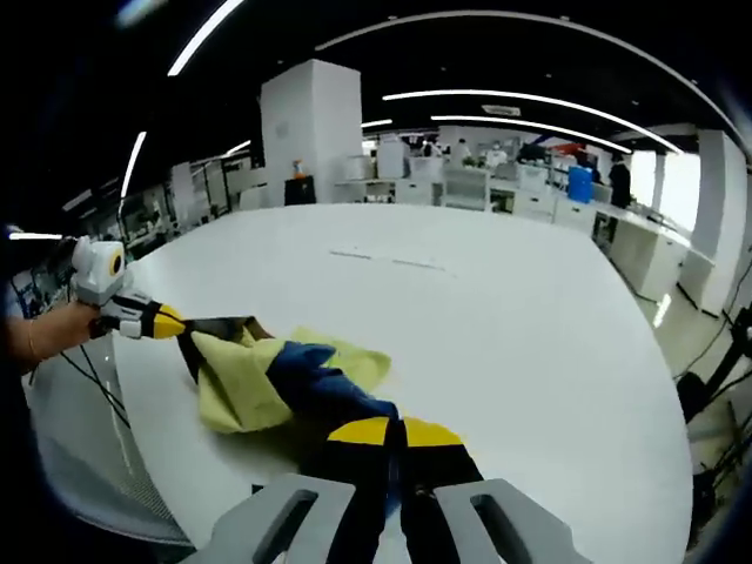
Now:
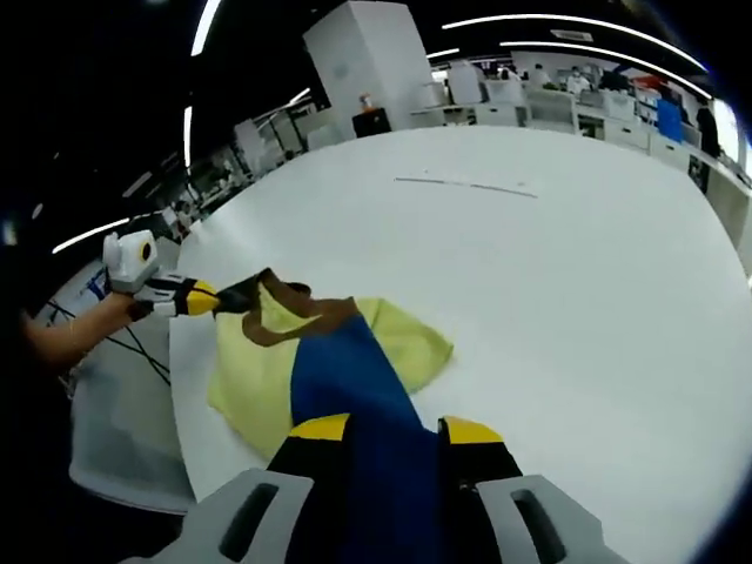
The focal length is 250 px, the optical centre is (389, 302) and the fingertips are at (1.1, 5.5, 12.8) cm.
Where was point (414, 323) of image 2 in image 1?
[361, 350]
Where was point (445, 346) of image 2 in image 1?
[387, 362]
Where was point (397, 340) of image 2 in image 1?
[350, 361]
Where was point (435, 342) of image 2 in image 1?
[380, 360]
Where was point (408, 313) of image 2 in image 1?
[355, 345]
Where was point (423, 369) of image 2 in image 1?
[371, 379]
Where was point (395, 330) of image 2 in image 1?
[347, 355]
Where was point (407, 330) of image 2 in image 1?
[356, 355]
